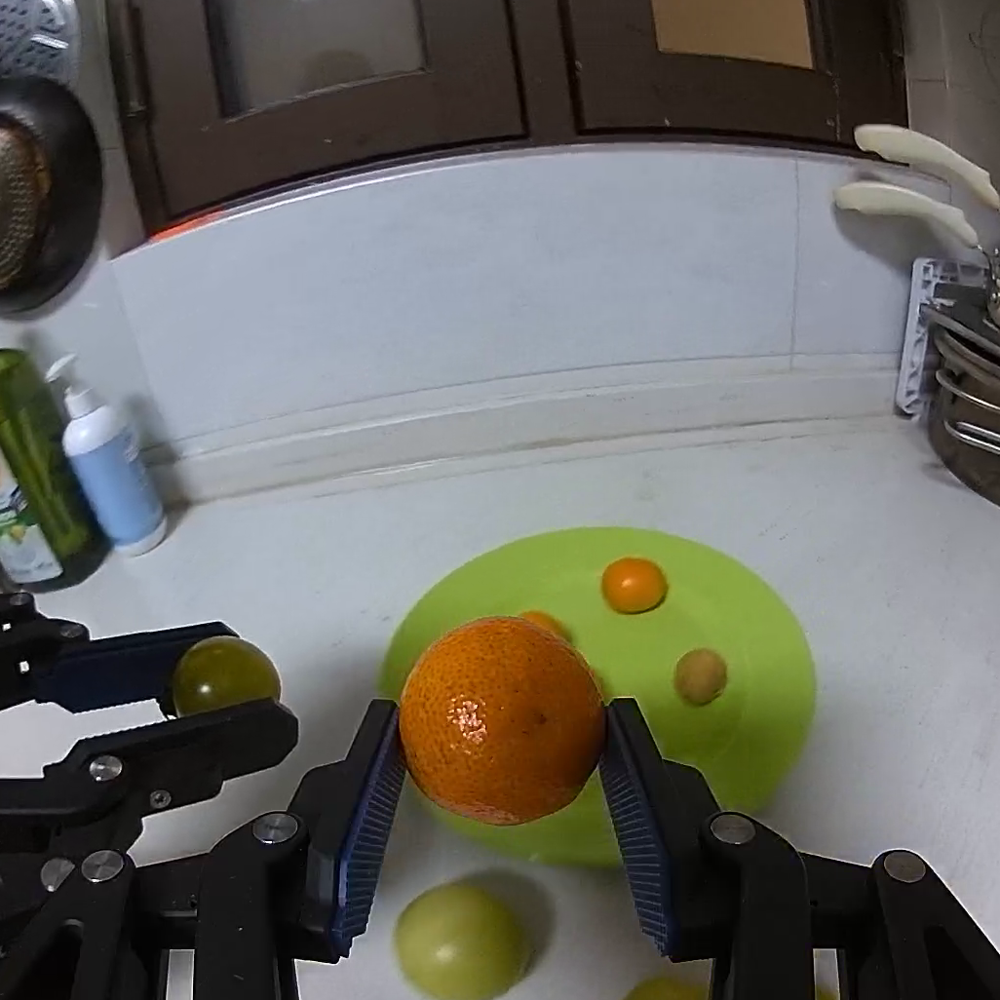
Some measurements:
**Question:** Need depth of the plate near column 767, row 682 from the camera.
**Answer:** 27.2 cm

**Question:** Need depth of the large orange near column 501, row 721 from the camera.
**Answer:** 10.0 cm

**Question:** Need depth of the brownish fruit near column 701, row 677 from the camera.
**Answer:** 27.1 cm

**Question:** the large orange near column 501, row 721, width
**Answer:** 3.8 cm

